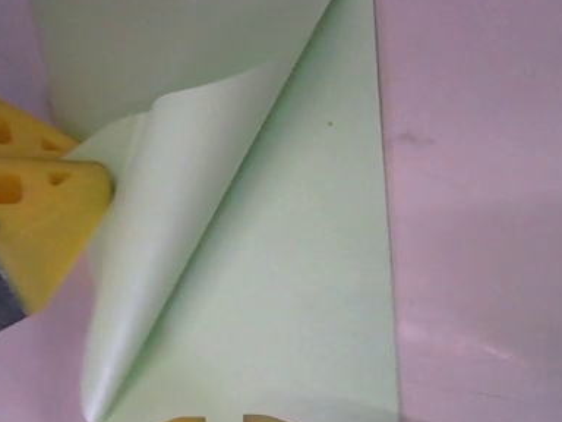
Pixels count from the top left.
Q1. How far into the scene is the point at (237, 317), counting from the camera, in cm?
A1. 13.9cm.

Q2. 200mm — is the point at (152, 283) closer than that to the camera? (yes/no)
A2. Yes.

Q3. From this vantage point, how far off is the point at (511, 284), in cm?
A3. 9.9cm.

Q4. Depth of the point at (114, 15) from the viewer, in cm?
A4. 13.5cm.

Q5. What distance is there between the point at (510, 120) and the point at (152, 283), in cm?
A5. 8.5cm.

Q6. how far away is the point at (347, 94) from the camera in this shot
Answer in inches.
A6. 4.2in.

